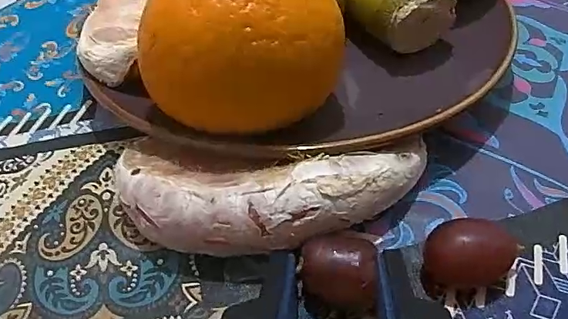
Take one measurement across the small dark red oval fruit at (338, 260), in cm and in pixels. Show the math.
Actual span ≈ 2.0 cm
Edges: (337, 309), (339, 233)
Span in the image = sqrt((339 - 337)^2 + (309 - 233)^2) = 76 px
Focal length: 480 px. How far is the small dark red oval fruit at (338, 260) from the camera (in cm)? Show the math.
Depth = focal length * actual span / span in the image = 480 * 2.0 / 76 = 12.6 cm
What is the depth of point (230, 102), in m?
0.127
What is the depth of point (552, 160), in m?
0.166
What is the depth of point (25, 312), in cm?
11.4
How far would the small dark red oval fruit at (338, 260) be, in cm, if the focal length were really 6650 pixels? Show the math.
Depth = focal length * actual span / span in the image = 6650 * 2.0 / 76 = 175.0 cm
